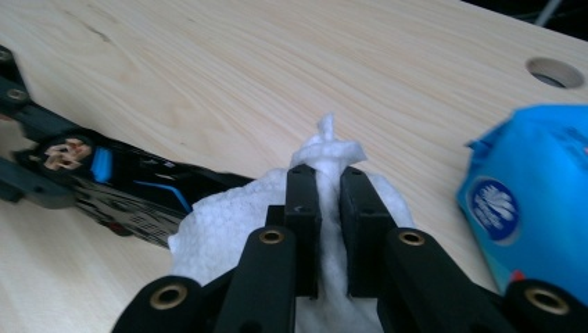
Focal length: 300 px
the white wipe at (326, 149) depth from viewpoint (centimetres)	10
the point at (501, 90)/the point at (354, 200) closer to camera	point at (354, 200)
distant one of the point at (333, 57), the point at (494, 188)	point at (333, 57)
